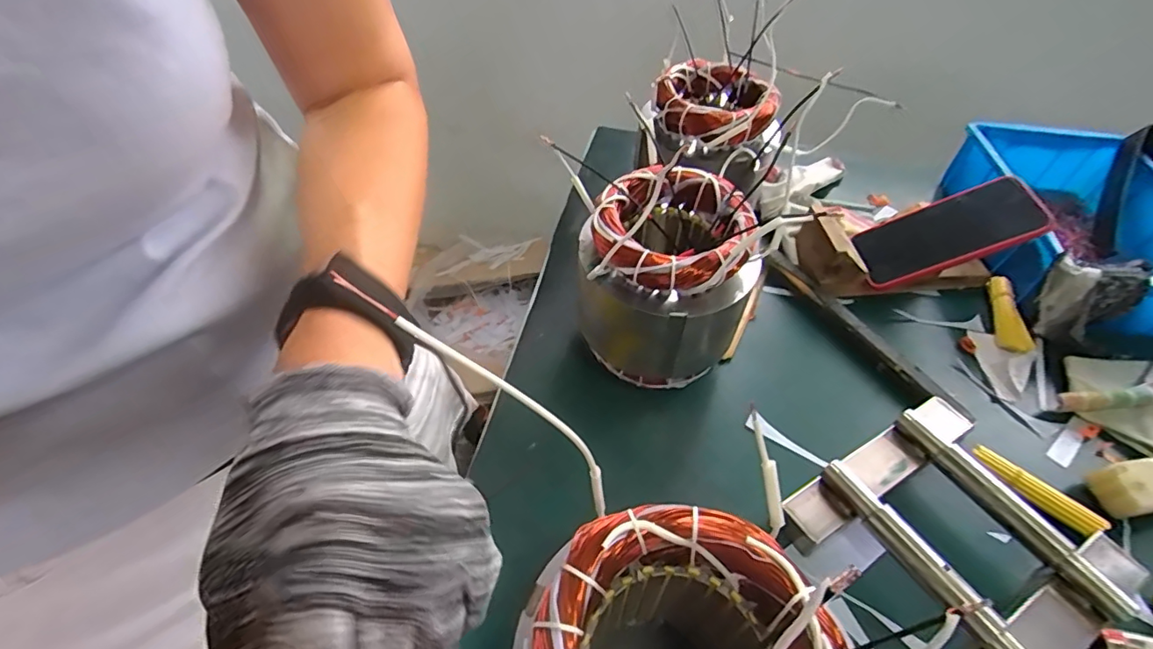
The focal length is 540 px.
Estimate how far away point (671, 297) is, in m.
0.424
